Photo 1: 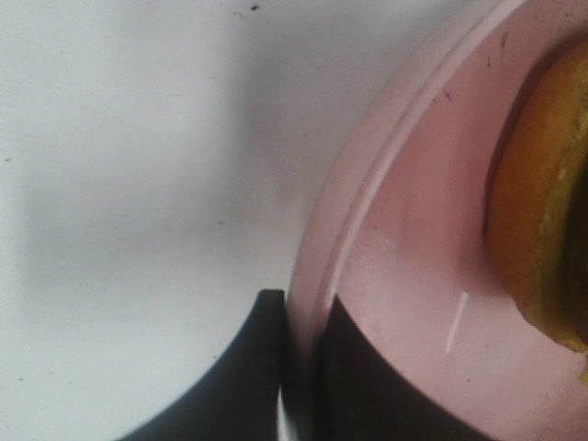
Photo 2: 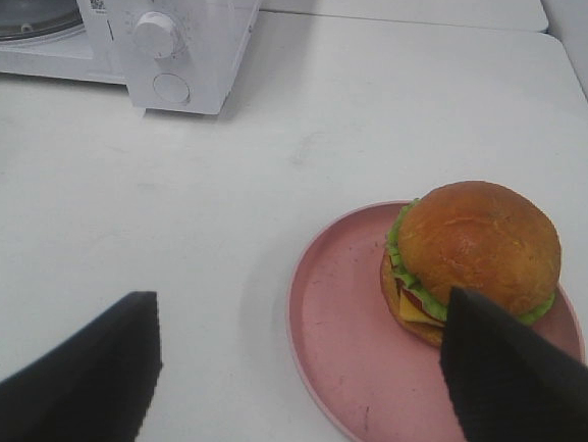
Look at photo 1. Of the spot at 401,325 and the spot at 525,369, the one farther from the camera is the spot at 525,369.
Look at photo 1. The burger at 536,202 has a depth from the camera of 11.9 cm.
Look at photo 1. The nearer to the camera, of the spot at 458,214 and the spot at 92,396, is the spot at 458,214.
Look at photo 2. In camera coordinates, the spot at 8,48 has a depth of 51.8 cm.
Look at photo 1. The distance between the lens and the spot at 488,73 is 11.5 cm.
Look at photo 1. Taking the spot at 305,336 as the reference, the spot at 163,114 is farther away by 3.6 cm.
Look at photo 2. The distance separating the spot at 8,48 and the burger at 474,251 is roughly 49.0 cm.
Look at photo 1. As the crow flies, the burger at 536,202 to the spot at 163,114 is 10.4 cm.
